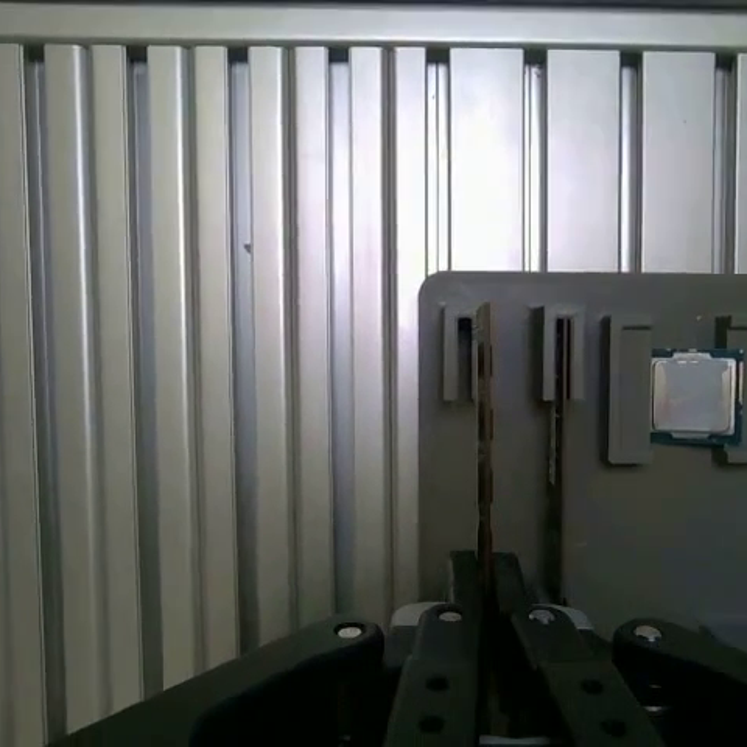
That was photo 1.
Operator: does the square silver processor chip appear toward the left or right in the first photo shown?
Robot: right
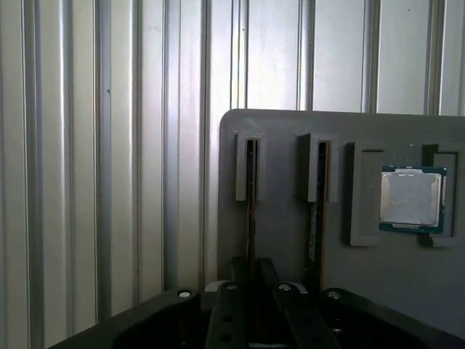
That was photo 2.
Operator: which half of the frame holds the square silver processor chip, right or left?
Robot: right
